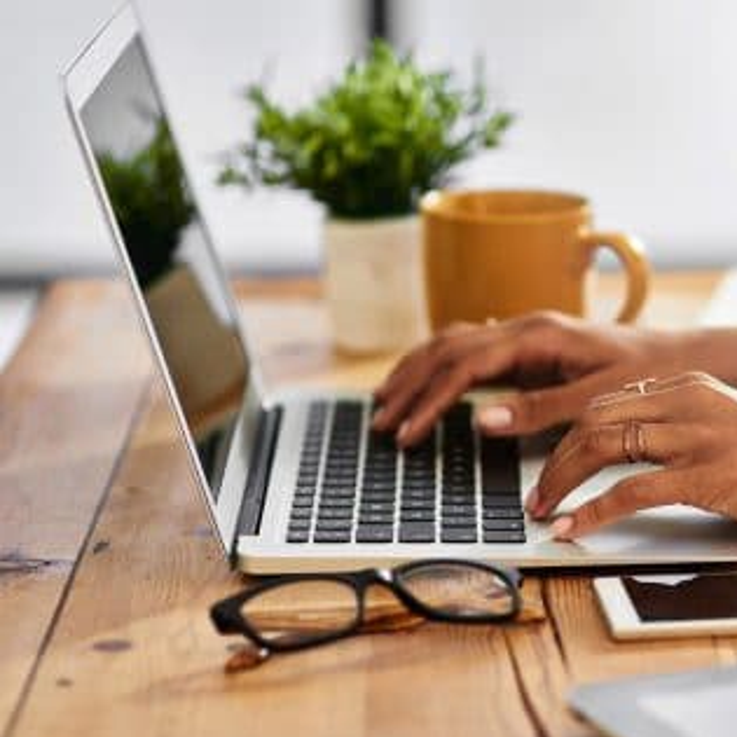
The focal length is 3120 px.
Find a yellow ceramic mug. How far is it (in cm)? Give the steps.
Location: (518, 256)
Edges: (424, 249), (646, 263)
Size in pixels = sqrt((646 - 424)^2 + (263 - 249)^2) = 222 px
Actual size: about 11.8 cm
Depth = focal length * actual size / size in pixels = 3120 * 11.8 / 222 = 165.8 cm
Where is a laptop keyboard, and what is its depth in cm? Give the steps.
Location: (403, 483)
Edges: (298, 473), (518, 492)
Size in pixels = sqrt((518 - 298)^2 + (492 - 473)^2) = 221 px
Actual size: about 10.0 cm
Depth = focal length * actual size / size in pixels = 3120 * 10.0 / 221 = 141.2 cm
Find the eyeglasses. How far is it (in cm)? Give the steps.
Location: (347, 607)
Edges: (211, 618), (520, 583)
Size in pixels = sqrt((520 - 211)^2 + (618 - 583)^2) = 311 px
Actual size: about 12.5 cm
Depth = focal length * actual size / size in pixels = 3120 * 12.5 / 311 = 125.4 cm
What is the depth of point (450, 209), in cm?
169.0
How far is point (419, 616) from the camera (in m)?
1.256
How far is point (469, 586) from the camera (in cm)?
126.7
